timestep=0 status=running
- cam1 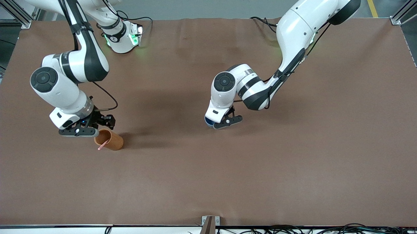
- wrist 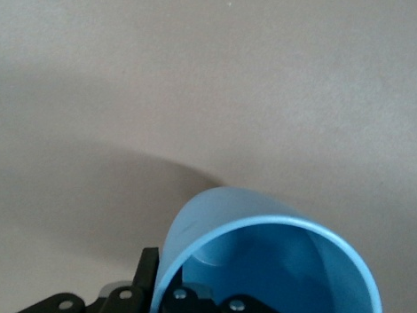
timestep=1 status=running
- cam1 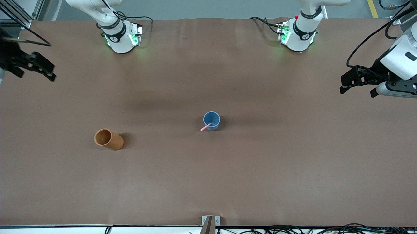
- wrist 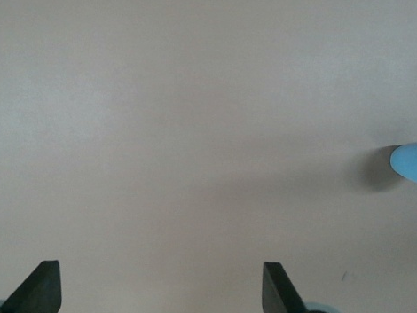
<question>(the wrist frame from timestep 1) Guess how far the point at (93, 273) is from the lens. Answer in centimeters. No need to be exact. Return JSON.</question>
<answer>{"estimate_cm": 62}</answer>
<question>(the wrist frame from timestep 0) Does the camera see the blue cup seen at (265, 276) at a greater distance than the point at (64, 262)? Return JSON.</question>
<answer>{"estimate": false}</answer>
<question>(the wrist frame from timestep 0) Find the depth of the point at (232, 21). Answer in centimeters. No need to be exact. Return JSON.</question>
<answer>{"estimate_cm": 21}</answer>
